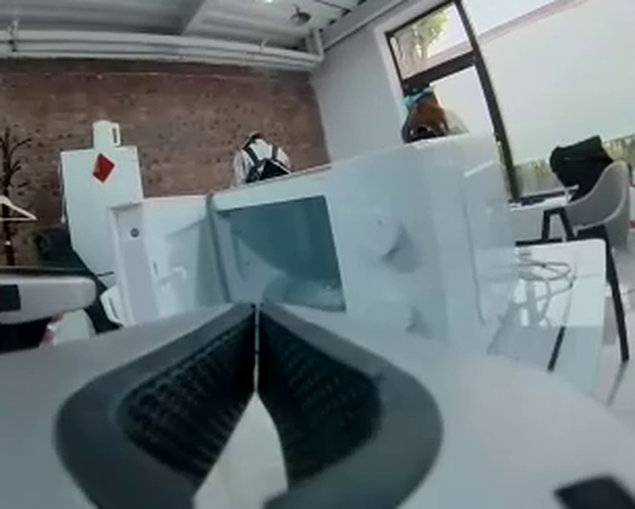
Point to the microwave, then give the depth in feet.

(360, 229), 1.0 feet

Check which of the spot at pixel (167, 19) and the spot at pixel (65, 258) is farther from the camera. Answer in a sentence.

Looking at the spot at pixel (167, 19) and the spot at pixel (65, 258), the one further back is the spot at pixel (167, 19).

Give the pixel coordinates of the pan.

No pan in view, so I can't say.

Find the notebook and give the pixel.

This photo doesn't show any notebook.

